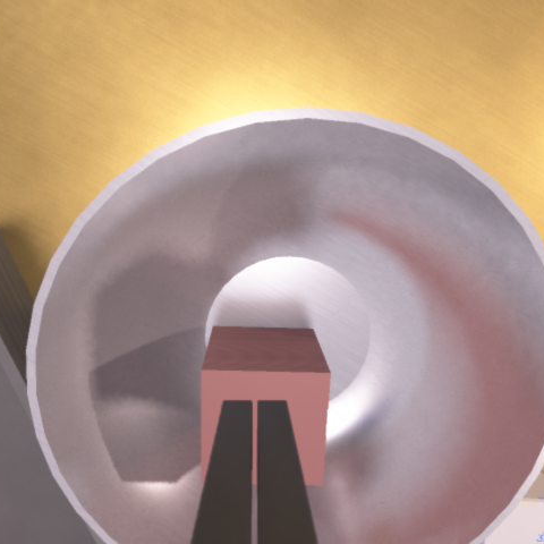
To be in line with the block at pixel [269, 376], the fingertips should slide 0.5 cm to the right.
Weighing point [204, 294] against point [473, 540], the one closer to the hand is point [204, 294].
To line the gripper up with the bowl at pixel [337, 261], it should move 3.6 cm to the right and 2.4 cm up.
Looking down the gripper's axis, the fingertips are behind the bowl at pixel [337, 261] by 9.2 cm.
